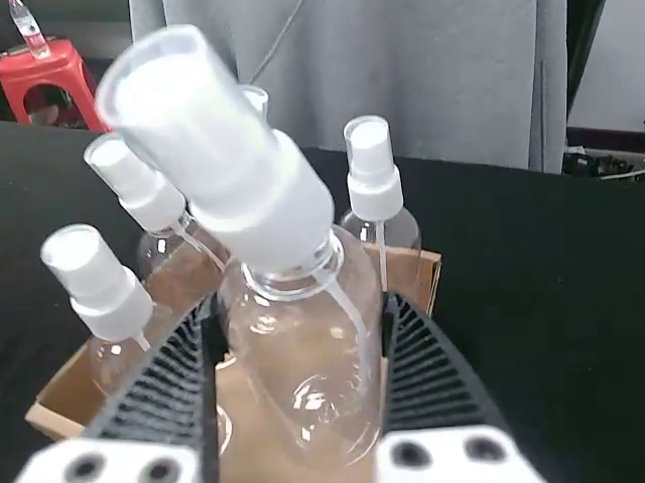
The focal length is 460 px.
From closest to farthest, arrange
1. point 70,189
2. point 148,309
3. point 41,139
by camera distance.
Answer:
1. point 148,309
2. point 70,189
3. point 41,139

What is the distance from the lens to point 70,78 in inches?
58.54

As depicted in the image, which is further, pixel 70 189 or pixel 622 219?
pixel 70 189

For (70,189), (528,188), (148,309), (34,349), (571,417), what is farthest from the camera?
(70,189)

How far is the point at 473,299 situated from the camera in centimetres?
28.4

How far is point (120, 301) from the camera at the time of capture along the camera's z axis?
160mm

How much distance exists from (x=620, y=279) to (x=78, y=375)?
0.31 metres

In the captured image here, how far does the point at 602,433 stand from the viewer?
0.22 metres

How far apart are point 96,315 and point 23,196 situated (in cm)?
36.0

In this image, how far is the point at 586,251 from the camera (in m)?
0.30

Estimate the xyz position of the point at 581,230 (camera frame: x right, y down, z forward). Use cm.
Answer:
(17.9, -0.4, 31.1)

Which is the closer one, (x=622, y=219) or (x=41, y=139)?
(x=622, y=219)

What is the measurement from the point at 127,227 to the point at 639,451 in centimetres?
36.9

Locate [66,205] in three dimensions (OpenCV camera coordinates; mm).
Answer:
(-230, -28, 421)

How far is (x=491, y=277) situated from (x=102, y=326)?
0.753ft

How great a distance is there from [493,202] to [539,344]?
4.84 inches

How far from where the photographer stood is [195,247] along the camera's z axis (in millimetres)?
217

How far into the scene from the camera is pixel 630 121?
116.2 centimetres

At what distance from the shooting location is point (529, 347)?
255mm

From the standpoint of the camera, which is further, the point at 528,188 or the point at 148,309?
the point at 528,188

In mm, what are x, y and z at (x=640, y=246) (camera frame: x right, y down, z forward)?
(208, 6, 295)

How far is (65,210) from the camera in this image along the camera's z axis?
41.5cm

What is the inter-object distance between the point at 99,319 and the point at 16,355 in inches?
7.68
